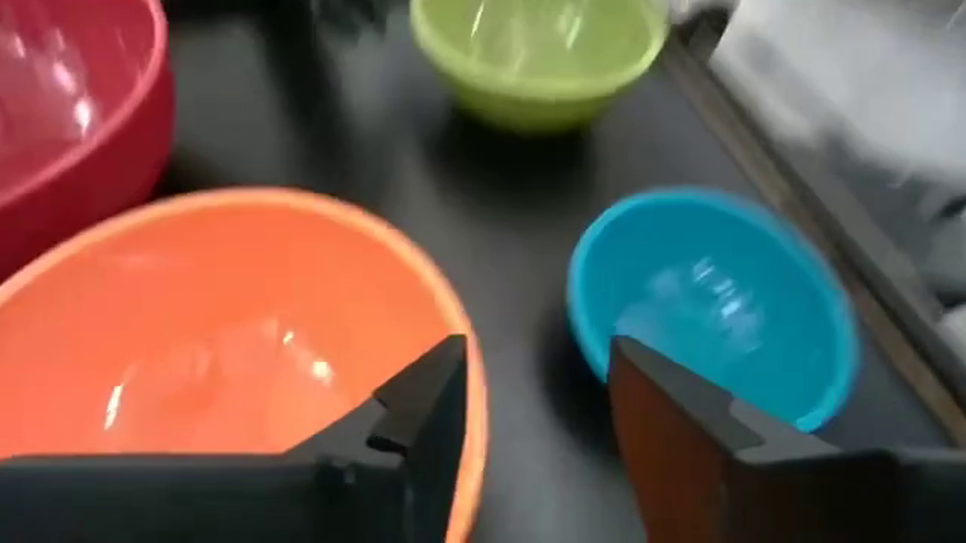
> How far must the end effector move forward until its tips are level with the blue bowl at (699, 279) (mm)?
About 231 mm, forward only.
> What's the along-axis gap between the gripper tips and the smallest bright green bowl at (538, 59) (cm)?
Roughly 43 cm ahead of the tips.
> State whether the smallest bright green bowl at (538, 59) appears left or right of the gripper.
That's right.
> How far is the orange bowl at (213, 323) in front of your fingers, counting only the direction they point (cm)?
Still 18 cm.
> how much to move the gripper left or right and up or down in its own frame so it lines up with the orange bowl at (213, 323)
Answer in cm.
It's 18 cm to the left and 8 cm down.
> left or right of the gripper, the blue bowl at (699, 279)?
Hmm, right.
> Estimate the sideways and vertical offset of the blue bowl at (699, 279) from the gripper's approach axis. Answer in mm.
The in-plane displacement from the gripper axis to the blue bowl at (699, 279) amounts to 143 mm to the right and 71 mm down.
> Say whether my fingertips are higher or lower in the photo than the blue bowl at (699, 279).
The fingertips are lower in the photo.
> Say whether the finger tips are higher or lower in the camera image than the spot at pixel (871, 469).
The finger tips are higher in the camera image.
